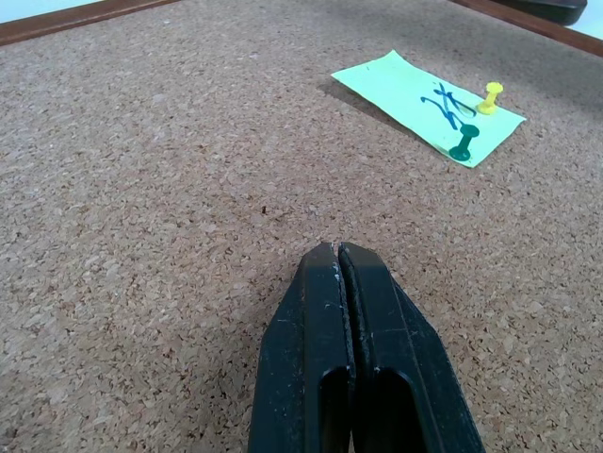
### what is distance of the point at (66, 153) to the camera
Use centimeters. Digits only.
12.8

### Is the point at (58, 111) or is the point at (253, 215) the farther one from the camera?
point at (58, 111)

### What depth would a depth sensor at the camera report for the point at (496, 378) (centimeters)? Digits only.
9.1

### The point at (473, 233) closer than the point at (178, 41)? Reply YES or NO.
YES

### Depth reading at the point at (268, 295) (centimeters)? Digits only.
10.0

